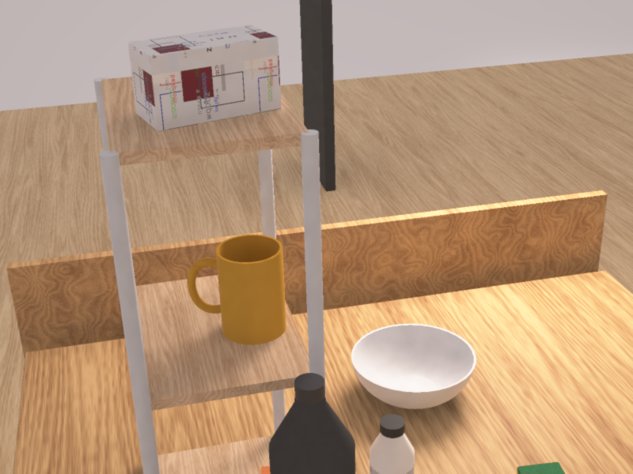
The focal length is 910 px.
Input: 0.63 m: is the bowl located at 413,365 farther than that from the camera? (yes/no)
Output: yes
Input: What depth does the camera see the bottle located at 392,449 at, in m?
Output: 1.08 m
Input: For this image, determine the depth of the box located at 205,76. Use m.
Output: 0.85 m
